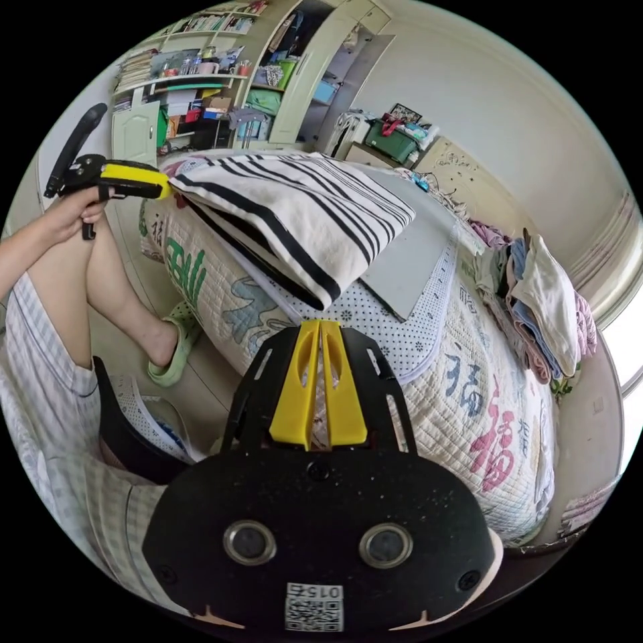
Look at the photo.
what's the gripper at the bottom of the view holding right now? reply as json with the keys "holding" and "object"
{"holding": false, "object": null}

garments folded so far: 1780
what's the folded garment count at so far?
1780 garments

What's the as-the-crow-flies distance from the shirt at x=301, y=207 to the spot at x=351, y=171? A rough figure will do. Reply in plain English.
About 33 cm, straight-line.

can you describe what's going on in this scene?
someone in light shorts and green clogs is by a bed, using a handheld black and yellow gripper on a black and white striped cloth. the bed has a quilt with chinese characters and a pile of clothes on the far side. behind it there are crowded shelves and a cabinet full of stuff.

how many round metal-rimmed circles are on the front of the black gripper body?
there are two of them.

